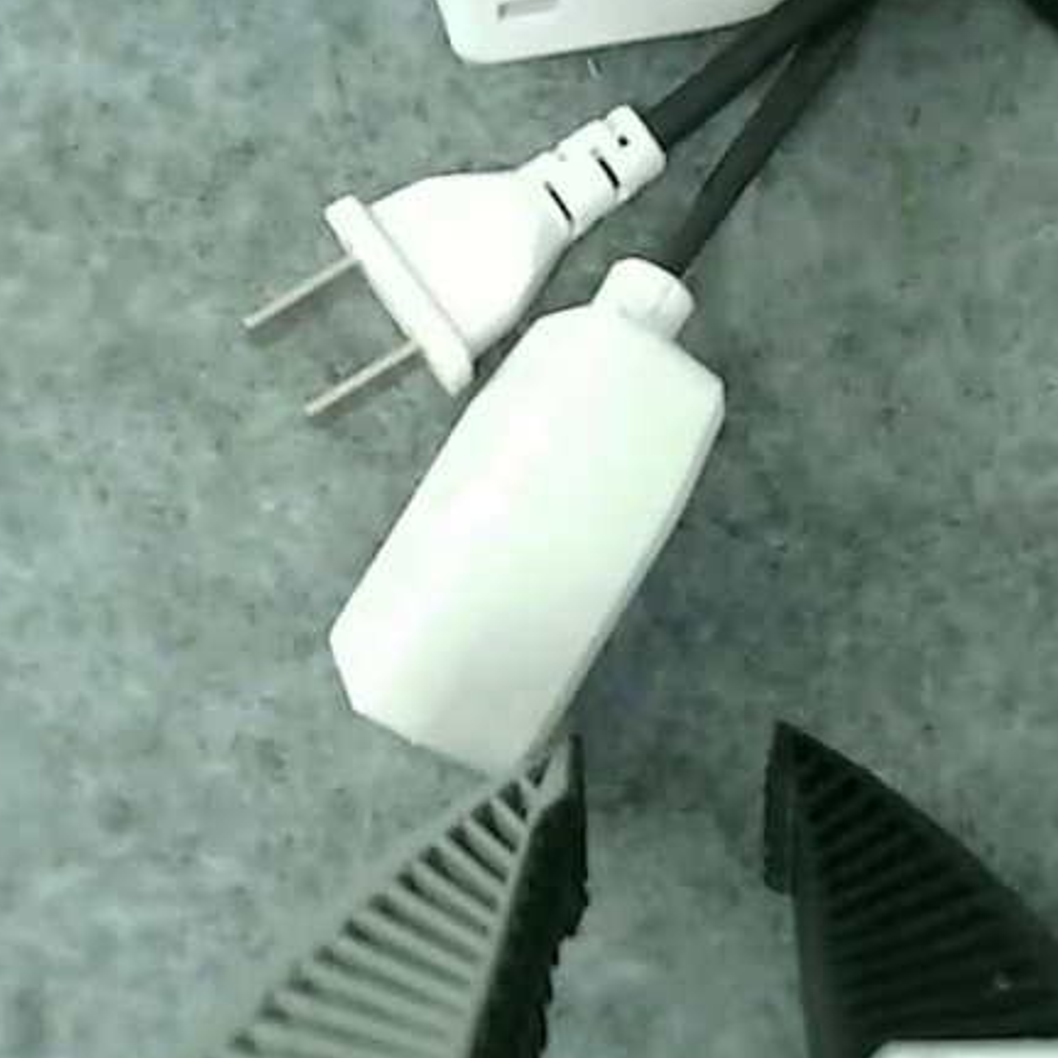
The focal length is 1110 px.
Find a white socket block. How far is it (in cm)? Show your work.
Location: (468, 635)
Opposite edges: (409, 739), (677, 280)
Apparent size = √((677 - 409)² + (739 - 280)²) = 532 px
Physical size ≈ 5.4 cm
Depth = focal length × physical size / apparent size = 1110 × 5.4 / 532 = 11.3 cm
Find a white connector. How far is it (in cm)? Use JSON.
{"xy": [456, 253], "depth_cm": 12.0}
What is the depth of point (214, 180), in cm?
13.2
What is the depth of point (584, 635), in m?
0.111
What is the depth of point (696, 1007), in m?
0.155
